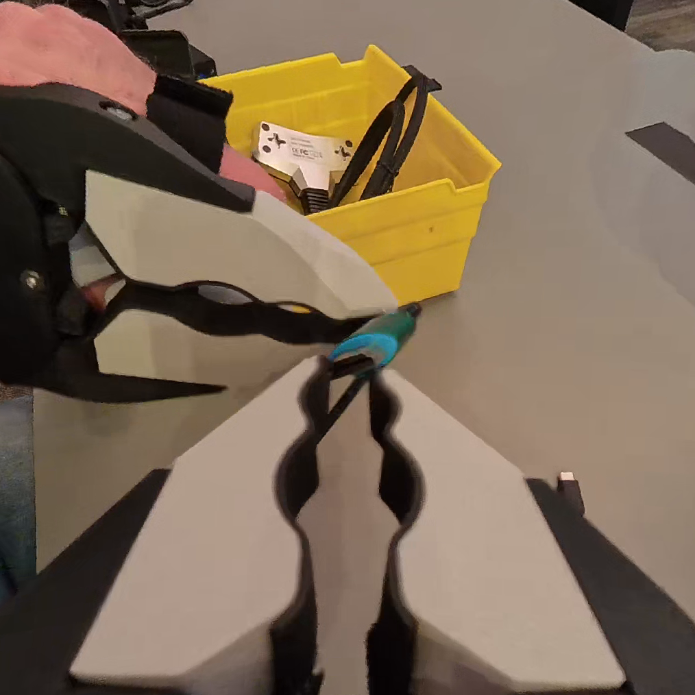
Tell me the distance from the viewpoint to the surface at x=488, y=411.
A. 55.2 cm
B. 14.8 cm
C. 35.6 cm
D. 22.9 cm
C. 35.6 cm
Depth of the surface at x=416, y=664 from the viewer?
A. 4.6 cm
B. 6.7 cm
C. 2.2 cm
D. 3.2 cm
B. 6.7 cm
Of the surface at x=72, y=434 and the surface at x=478, y=678, which sits deeper in the scene?
A. the surface at x=72, y=434
B. the surface at x=478, y=678
A. the surface at x=72, y=434
Estimate the extra distance from the camera to the surface at x=643, y=157 compared with the surface at x=194, y=144.
A. 57.3 cm
B. 39.0 cm
B. 39.0 cm
i need the depth for the surface at x=391, y=384
A. 21.3 cm
B. 37.6 cm
C. 12.1 cm
D. 6.9 cm
C. 12.1 cm
How far off is the surface at x=478, y=678 from the surface at x=643, y=157?
A. 60.2 cm
B. 175.5 cm
C. 122.9 cm
D. 86.0 cm
A. 60.2 cm
Estimate the true distance between the surface at x=194, y=144 and the surface at x=488, y=411.
A. 52.4 cm
B. 25.3 cm
B. 25.3 cm
